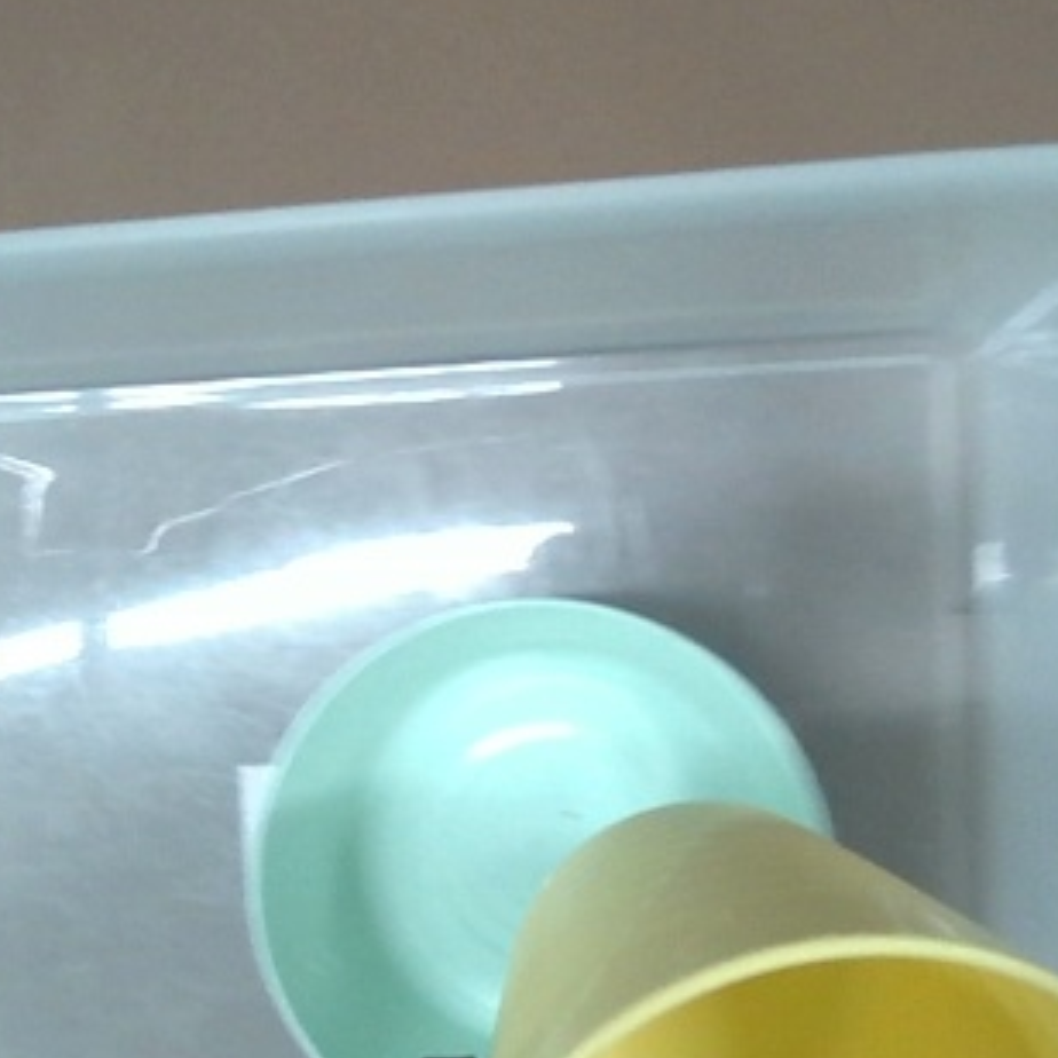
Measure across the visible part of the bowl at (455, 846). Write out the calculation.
Physical span ≈ 12.2 cm
Edge pixels: (261, 967), (715, 658)
Apparent span = √((715 - 261)² + (967 - 658)²) = 549 px
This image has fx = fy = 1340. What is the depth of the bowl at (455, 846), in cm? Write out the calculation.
Distance = focal length × physical span / apparent span = 1340 × 12.2 / 549 = 29.8 cm
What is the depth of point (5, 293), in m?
0.236
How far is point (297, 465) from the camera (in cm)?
31.5
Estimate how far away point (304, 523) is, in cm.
31.6
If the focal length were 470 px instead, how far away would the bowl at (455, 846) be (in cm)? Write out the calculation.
Distance = focal length × physical span / apparent span = 470 × 12.2 / 549 = 10.4 cm
